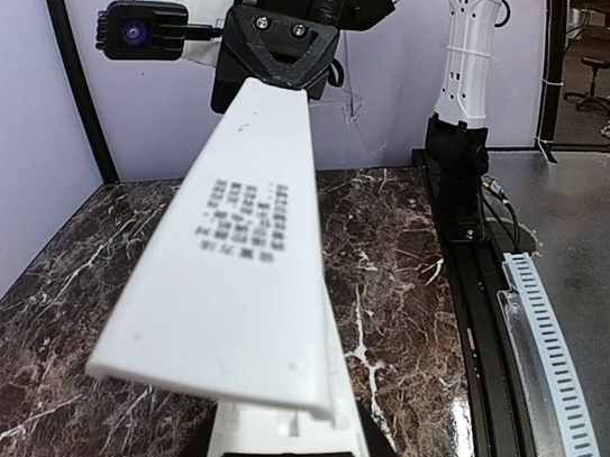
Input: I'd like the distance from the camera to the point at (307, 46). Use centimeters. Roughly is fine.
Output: 20 centimeters
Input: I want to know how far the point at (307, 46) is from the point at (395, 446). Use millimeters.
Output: 195 millimeters
